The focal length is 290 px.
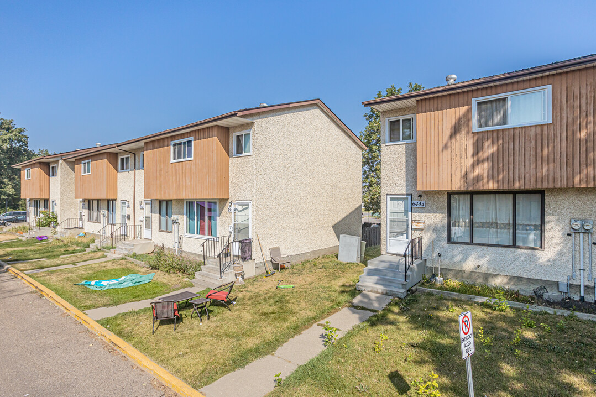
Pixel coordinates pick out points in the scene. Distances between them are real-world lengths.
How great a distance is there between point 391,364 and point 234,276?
7.06 m

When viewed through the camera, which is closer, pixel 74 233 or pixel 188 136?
pixel 188 136

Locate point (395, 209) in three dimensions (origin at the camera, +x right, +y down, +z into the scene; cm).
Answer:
(359, 42, 1057)

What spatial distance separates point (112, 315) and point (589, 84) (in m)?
14.0

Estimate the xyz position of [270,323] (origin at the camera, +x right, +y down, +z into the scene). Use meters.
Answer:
(-0.71, 3.17, 7.30)

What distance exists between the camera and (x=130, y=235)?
61.3 feet

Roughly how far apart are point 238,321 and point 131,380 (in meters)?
2.71

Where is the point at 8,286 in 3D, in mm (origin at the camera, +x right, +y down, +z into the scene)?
(-11254, 3398, 11136)

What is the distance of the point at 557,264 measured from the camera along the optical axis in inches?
311

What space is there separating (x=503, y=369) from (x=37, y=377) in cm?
834

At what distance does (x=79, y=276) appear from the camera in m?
12.1

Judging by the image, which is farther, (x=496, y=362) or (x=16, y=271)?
(x=16, y=271)

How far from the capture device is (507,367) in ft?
16.2

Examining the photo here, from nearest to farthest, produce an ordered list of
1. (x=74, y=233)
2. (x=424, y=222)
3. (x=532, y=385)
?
(x=532, y=385), (x=424, y=222), (x=74, y=233)

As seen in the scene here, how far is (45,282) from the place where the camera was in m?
11.2

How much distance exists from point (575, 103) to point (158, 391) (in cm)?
1140

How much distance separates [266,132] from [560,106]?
31.1ft

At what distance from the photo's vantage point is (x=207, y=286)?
416 inches

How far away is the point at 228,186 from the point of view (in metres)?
12.8

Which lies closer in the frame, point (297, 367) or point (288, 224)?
point (297, 367)

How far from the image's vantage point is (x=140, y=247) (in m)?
16.0

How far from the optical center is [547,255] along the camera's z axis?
8.02 metres

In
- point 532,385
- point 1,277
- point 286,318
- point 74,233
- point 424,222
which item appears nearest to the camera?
point 532,385
